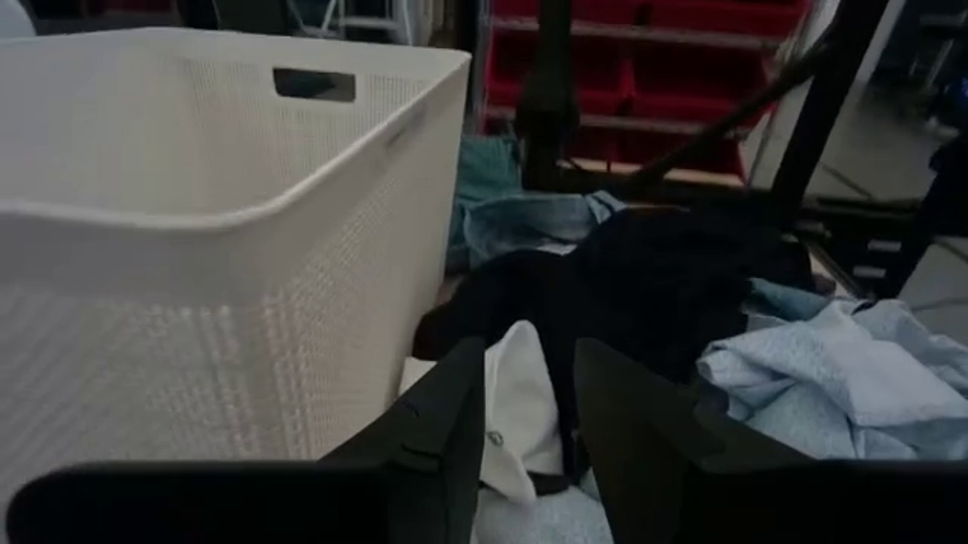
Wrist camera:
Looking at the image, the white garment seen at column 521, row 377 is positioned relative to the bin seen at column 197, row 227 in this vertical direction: down.
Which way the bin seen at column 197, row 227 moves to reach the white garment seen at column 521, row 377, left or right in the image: right.
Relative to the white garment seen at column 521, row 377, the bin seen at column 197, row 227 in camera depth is closer.
